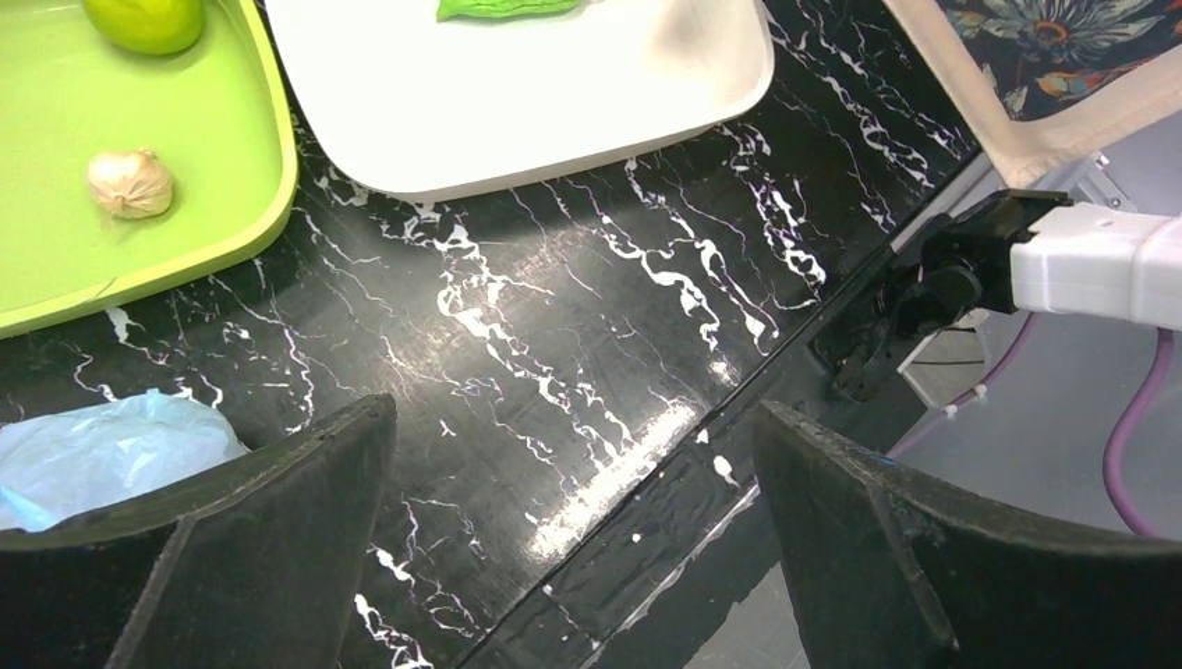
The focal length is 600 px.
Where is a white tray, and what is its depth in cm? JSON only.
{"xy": [462, 108], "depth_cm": 49.9}
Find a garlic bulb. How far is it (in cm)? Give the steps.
Pixel: (128, 177)
Edges: (130, 152), (130, 218)
Apparent size = 218 - 152 = 66 px
True size ~ 4.6 cm
Depth = focal length * true size / apparent size = 600 * 4.6 / 66 = 41.8 cm
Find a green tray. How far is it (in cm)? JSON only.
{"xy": [96, 98], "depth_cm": 44.6}
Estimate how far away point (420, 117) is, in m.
0.491
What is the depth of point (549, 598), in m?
0.449
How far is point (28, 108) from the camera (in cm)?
43.6
